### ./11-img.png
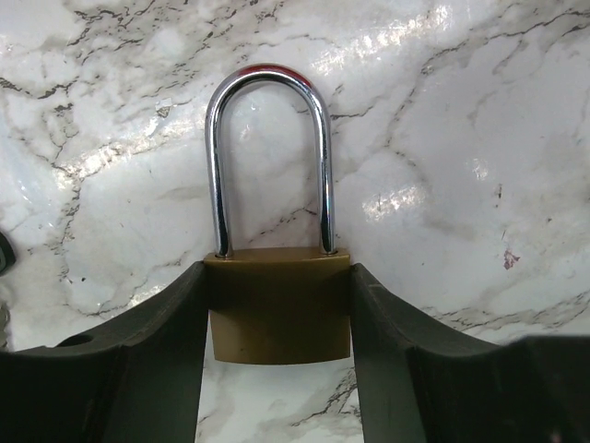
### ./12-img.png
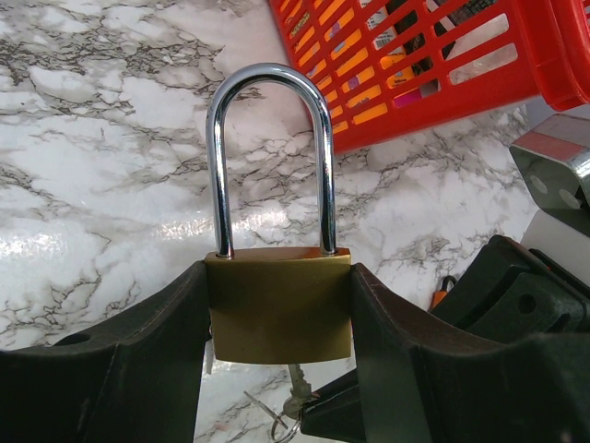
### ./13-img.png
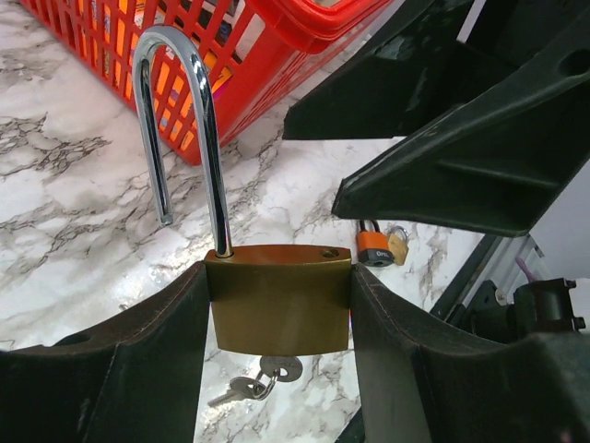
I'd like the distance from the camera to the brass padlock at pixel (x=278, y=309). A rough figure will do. 14 centimeters
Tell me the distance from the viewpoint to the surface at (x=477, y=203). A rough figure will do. 14 centimeters
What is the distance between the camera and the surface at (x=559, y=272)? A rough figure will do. 71 centimeters
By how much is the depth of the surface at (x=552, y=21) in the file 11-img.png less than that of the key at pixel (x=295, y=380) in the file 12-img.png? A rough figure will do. 3 centimeters
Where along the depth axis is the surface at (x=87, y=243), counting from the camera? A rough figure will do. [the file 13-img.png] 31 centimeters
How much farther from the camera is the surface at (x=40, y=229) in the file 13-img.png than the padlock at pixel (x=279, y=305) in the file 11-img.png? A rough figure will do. 16 centimeters
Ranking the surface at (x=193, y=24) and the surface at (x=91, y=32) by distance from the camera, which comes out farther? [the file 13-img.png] the surface at (x=91, y=32)
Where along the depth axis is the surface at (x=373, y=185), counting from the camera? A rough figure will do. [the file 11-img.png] 15 centimeters
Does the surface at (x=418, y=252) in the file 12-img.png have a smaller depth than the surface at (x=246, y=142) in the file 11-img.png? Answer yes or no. no
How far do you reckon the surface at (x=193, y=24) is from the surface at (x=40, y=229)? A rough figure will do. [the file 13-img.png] 21 centimeters
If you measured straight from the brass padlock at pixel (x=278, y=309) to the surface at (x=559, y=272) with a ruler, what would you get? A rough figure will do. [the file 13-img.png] 78 centimeters
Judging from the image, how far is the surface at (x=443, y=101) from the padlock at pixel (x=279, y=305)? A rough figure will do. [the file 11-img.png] 10 centimeters
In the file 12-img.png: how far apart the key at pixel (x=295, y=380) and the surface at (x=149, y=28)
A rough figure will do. 30 centimeters
